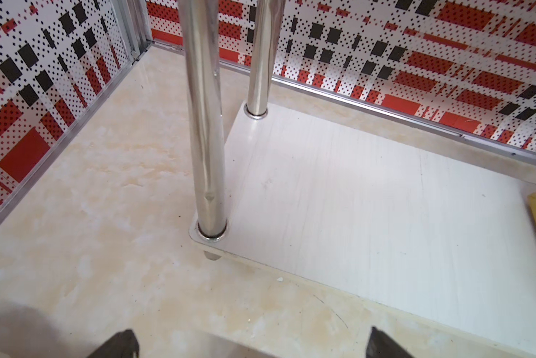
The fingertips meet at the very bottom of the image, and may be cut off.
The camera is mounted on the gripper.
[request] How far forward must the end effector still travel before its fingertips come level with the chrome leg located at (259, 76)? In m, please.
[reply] ~0.231 m.
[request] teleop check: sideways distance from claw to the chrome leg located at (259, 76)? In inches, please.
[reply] Right: 0.5 in.
